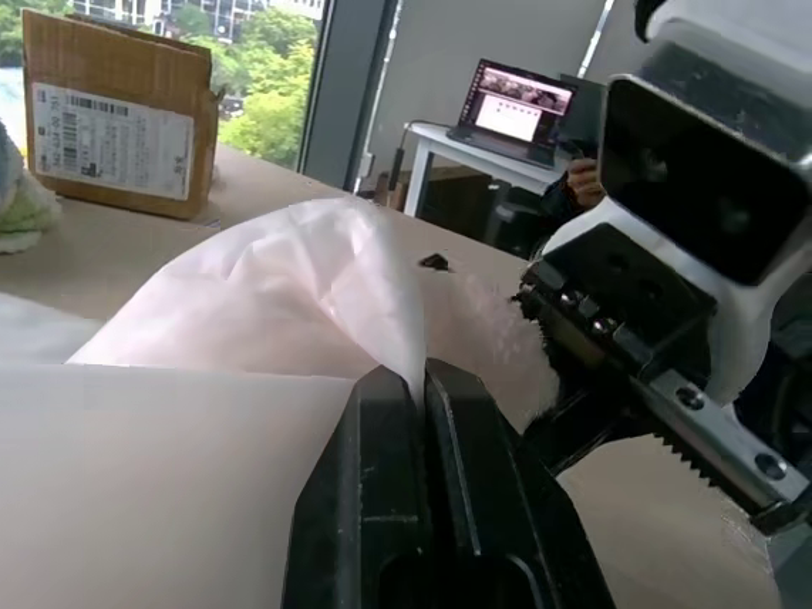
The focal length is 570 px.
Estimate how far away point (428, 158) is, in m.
1.008
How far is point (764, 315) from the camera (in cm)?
13.6
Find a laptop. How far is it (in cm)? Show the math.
Pixel: (521, 107)
Opposite edges: (466, 98), (558, 126)
Apparent span = √((558 − 466)² + (126 − 98)²) = 96 px
Actual span ≈ 17.4 cm
Distance = focal length × actual span ÷ apparent span = 570 × 17.4 ÷ 96 = 103.3 cm
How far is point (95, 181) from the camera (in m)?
0.481
